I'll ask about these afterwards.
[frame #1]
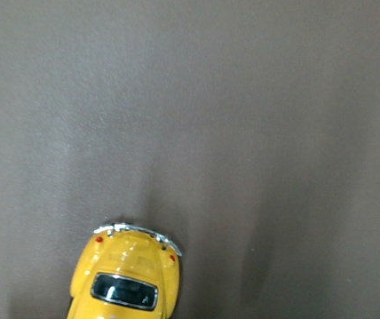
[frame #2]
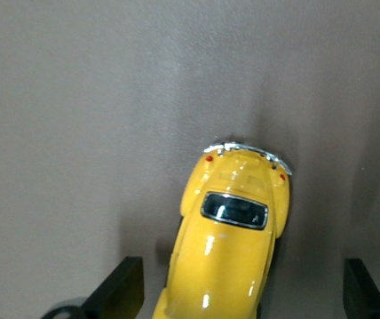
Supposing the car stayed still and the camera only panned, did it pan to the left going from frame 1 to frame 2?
yes
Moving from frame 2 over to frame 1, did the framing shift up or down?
up
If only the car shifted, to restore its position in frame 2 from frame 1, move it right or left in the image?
right
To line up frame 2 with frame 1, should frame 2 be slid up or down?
down
